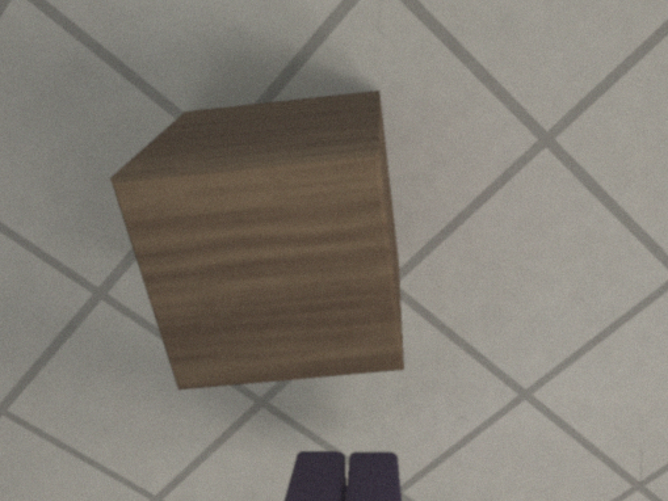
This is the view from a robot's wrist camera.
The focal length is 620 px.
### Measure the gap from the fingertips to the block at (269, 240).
I'd put it at 0.069 m.

